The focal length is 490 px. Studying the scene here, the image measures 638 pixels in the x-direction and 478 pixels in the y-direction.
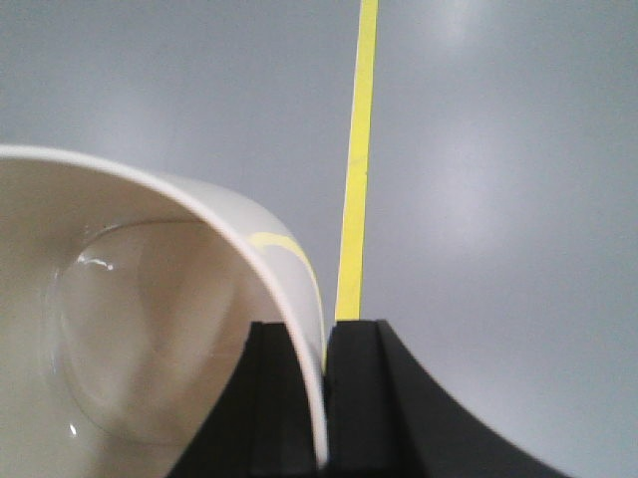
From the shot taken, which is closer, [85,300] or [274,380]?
[274,380]

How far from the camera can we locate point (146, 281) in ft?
0.581

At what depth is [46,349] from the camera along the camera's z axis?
163mm

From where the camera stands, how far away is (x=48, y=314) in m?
0.162

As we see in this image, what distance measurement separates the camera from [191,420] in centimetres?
17.2

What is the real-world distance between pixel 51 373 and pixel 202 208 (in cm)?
10.3

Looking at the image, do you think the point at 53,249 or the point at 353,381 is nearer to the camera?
the point at 353,381

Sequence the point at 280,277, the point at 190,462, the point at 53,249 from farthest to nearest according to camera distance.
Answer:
1. the point at 53,249
2. the point at 280,277
3. the point at 190,462

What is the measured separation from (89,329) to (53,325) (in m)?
0.011

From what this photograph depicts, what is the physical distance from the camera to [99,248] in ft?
0.552

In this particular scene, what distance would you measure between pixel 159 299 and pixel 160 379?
0.091 feet

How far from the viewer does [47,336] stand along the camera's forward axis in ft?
0.536

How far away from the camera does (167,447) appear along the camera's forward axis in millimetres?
169

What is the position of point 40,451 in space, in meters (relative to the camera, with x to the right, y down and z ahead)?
(-0.083, 0.068, 0.148)

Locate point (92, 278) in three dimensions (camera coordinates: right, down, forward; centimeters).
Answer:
(-7.8, 1.9, 17.2)

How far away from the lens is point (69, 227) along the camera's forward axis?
0.145 meters

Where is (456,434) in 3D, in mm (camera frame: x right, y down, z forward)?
(20, 30, 71)

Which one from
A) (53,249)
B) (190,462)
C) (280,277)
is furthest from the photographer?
(53,249)

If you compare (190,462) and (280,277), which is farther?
(280,277)

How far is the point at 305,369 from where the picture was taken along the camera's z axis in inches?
3.56

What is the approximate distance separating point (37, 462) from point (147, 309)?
0.181ft

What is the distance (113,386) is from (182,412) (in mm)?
25
